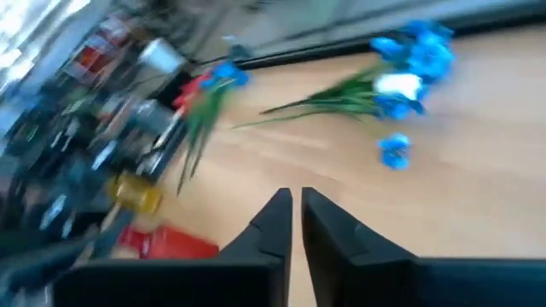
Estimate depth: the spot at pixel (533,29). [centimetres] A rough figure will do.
Somewhere near 24 cm.
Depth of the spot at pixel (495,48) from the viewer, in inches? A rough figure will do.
About 10 in from the camera.
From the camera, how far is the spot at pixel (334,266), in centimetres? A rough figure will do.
I'd estimate 7 cm.
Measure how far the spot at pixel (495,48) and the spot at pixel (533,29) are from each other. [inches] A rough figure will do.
1 in
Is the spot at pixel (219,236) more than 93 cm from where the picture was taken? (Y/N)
N
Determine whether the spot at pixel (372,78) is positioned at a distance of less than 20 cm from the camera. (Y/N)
N
